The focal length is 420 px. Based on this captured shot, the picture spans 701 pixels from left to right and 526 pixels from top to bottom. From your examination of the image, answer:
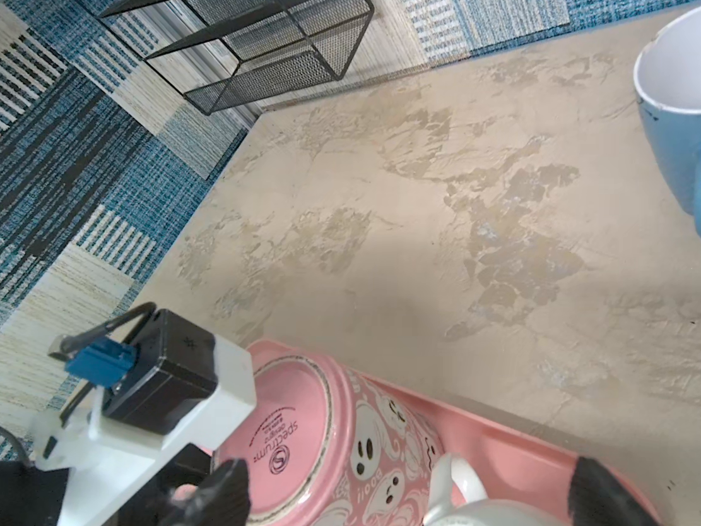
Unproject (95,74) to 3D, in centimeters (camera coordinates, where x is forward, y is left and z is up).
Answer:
(73.3, 39.9, 28.4)

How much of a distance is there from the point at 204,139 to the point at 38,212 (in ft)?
0.93

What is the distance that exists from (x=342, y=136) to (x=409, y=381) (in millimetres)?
376

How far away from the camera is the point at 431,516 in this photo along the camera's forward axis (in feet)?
0.60

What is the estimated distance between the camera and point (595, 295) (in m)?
0.27

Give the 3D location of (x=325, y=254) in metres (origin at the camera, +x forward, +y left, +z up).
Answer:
(0.481, 0.024, 0.010)

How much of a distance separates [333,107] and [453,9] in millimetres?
234

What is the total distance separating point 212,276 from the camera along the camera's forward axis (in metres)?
0.61

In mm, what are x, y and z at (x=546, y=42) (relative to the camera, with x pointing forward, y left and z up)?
(440, -220, 231)

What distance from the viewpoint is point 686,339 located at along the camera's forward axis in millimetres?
225

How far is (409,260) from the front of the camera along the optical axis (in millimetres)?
397

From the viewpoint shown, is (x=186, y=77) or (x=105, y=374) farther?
(x=186, y=77)

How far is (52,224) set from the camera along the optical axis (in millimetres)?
713

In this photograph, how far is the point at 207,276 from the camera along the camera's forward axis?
619 mm

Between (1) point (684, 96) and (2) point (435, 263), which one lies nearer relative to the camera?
(1) point (684, 96)

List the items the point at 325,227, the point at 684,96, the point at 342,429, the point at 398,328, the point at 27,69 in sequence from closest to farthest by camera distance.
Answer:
the point at 342,429
the point at 684,96
the point at 398,328
the point at 325,227
the point at 27,69

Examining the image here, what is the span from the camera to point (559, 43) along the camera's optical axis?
422 mm

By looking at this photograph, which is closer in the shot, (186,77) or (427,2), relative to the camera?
(427,2)

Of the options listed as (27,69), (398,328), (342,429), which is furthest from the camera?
(27,69)

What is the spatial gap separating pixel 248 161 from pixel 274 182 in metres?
0.13

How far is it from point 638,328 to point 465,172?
0.714ft

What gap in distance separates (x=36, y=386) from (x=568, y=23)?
87.1 cm

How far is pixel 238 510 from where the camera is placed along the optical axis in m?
0.10
